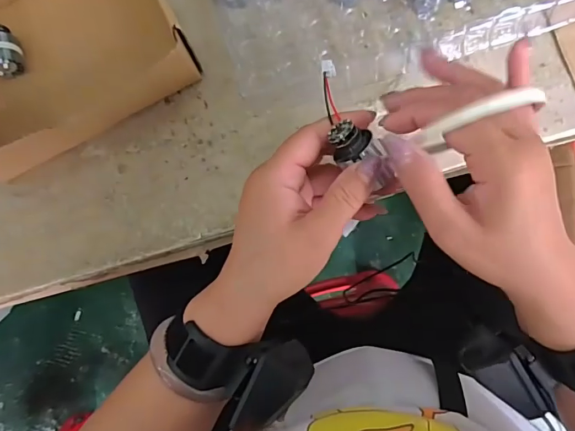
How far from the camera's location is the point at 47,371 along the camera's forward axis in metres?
1.111

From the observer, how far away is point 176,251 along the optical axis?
15.15 inches

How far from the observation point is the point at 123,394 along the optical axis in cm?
30.9

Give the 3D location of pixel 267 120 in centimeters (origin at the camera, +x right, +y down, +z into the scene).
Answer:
(-1.7, -8.6, 39.0)

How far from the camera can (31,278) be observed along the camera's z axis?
391mm

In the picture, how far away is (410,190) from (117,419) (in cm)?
25.2

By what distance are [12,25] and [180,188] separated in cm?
22.4

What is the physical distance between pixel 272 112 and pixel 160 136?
10.3 centimetres

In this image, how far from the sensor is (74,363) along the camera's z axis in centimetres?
112.1

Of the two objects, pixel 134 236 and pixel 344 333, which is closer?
pixel 134 236

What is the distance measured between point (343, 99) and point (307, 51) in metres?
0.056

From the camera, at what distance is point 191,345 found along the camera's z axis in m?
0.270

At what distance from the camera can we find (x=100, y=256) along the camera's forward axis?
0.385 metres

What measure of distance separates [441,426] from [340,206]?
7.46 inches

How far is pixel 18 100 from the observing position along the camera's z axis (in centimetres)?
41.9

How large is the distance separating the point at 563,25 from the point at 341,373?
14.65 inches

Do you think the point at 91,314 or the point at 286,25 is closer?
the point at 286,25

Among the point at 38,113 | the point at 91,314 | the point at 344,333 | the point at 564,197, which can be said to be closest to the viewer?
the point at 38,113

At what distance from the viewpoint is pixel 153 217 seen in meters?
0.386

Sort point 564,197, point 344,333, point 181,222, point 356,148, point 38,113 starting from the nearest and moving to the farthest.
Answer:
point 356,148, point 181,222, point 38,113, point 344,333, point 564,197

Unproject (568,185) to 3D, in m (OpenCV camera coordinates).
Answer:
(0.520, -0.056, 0.774)

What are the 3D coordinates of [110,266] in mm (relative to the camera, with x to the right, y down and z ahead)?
(-152, 44, 385)

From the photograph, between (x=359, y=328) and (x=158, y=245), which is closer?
(x=158, y=245)
